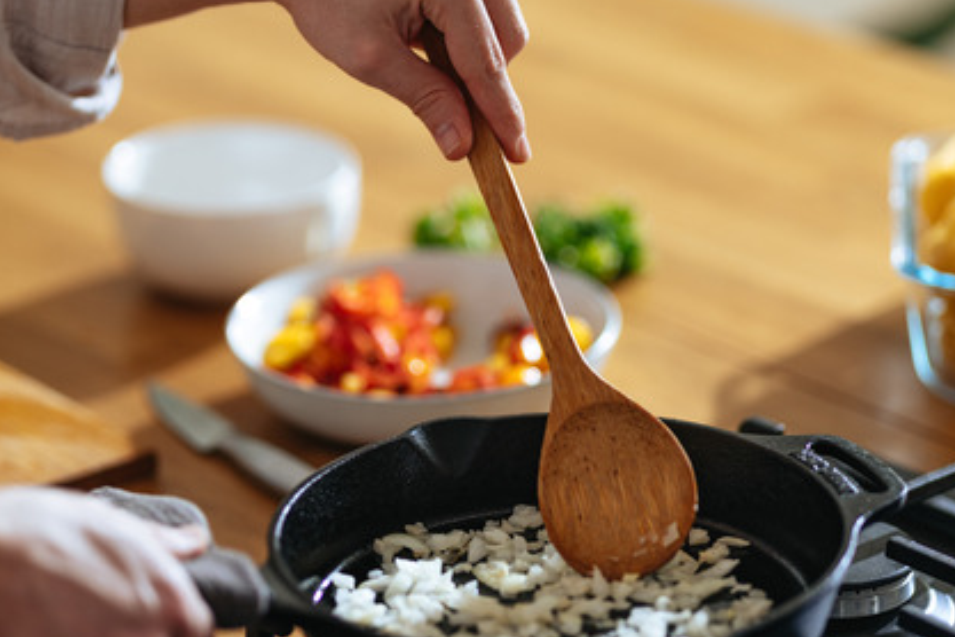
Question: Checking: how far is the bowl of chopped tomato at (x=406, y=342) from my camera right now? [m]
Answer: Around 1.490 meters.

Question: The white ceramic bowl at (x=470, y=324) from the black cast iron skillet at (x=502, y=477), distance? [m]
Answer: approx 0.314 meters

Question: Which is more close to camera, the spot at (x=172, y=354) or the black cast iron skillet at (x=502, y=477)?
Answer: Closer: the black cast iron skillet at (x=502, y=477)

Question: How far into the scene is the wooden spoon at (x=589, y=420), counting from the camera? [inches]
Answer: It's about 48.1 inches away.

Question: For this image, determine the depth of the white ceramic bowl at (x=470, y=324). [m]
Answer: The depth is 1.566 meters.

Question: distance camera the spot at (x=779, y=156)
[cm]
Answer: The spot at (x=779, y=156) sits about 181.1 centimeters away.

